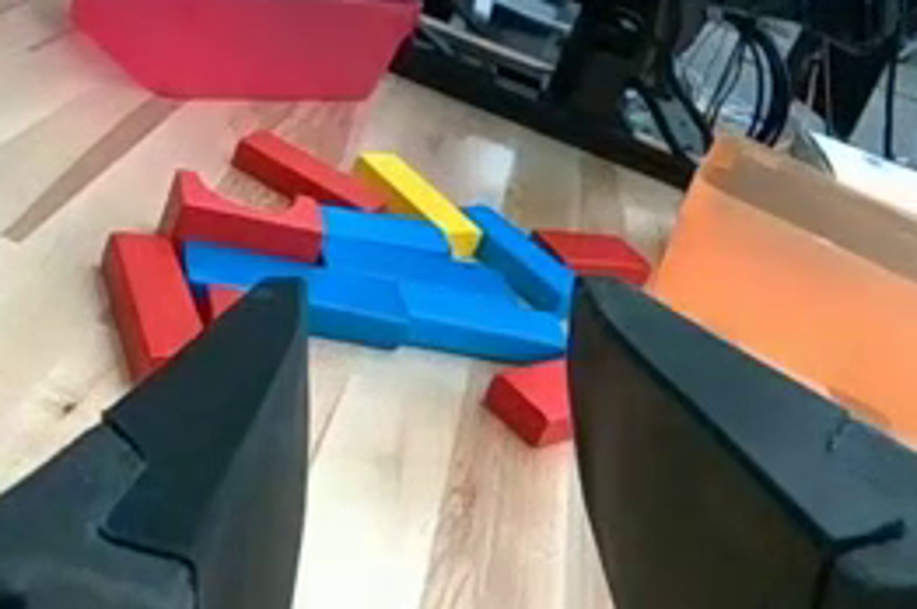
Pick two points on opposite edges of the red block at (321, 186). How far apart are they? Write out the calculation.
Physical span: about 7.1 cm
Endpoints: (242, 144), (368, 212)
Apparent span = sqrt((368 - 242)^2 + (212 - 144)^2) = 143 px
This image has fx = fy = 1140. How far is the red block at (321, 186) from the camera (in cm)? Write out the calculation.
Distance = focal length * physical span / apparent span = 1140 * 7.1 / 143 = 56.6 cm
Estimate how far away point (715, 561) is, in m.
0.073
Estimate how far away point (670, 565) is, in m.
0.080
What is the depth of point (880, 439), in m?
0.071
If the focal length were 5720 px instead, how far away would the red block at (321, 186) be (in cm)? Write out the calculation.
Distance = focal length * physical span / apparent span = 5720 * 7.1 / 143 = 284.0 cm
